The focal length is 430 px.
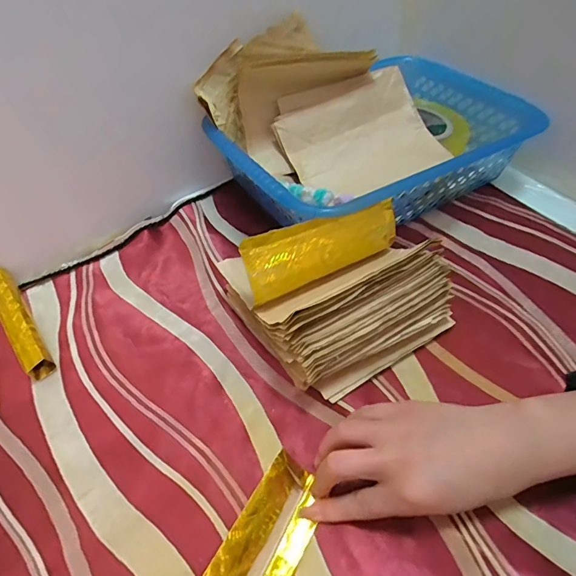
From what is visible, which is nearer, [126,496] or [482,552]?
[482,552]

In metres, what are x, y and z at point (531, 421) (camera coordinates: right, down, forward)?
(0.156, 0.086, 0.278)

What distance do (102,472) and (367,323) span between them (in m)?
0.234

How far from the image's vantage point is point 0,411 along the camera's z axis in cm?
37.4

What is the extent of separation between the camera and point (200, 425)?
351 millimetres

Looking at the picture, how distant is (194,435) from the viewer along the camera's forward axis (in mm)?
347

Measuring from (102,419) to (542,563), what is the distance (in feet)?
1.095

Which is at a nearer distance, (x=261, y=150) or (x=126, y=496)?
(x=126, y=496)

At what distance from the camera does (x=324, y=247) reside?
0.370 m

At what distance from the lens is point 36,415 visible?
1.211ft

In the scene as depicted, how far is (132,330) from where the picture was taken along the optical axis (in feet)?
1.378

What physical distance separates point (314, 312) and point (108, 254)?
284 mm

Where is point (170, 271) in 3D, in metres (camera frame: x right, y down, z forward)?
(-0.128, -0.017, 0.469)

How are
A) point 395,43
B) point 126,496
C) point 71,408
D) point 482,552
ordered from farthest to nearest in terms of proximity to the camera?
point 395,43
point 71,408
point 126,496
point 482,552

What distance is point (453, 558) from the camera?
27.8 cm

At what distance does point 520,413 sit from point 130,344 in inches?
12.94

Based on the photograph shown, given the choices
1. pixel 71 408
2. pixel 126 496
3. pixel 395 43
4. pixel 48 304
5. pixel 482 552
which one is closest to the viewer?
pixel 482 552

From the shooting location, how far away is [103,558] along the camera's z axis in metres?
0.295

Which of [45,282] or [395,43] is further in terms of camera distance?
[395,43]

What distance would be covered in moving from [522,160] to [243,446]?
1.509 ft

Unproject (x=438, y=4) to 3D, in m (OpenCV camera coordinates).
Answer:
(0.175, -0.329, 0.503)

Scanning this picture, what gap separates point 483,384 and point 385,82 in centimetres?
33.3

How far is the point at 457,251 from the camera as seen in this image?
454 millimetres
